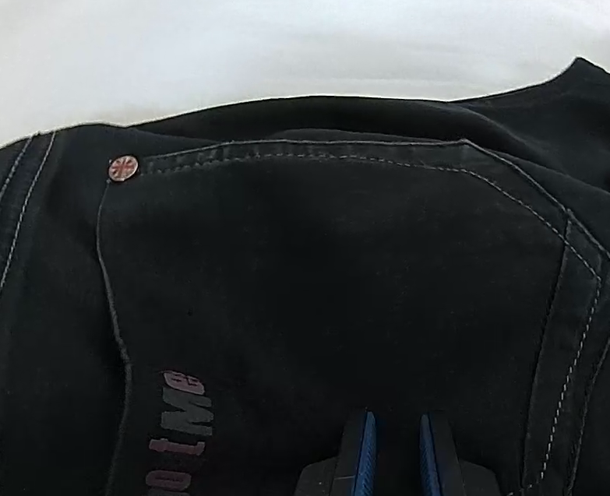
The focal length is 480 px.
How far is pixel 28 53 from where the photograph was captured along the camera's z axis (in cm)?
34.3

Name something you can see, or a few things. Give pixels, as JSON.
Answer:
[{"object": "bed", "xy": [252, 29]}]

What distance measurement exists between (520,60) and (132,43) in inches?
11.79

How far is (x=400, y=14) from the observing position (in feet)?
1.25

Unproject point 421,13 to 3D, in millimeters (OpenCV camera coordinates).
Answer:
(93, -212, 387)

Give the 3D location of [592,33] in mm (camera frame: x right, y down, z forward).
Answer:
(295, -247, 422)

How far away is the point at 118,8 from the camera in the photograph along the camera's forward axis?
39.8 cm

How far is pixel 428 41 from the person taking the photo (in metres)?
0.34

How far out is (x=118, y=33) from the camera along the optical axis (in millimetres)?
351

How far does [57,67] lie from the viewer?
317 mm

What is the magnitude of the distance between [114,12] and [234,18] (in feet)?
0.42

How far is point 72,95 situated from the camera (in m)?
0.28

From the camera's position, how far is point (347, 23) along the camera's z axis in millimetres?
358
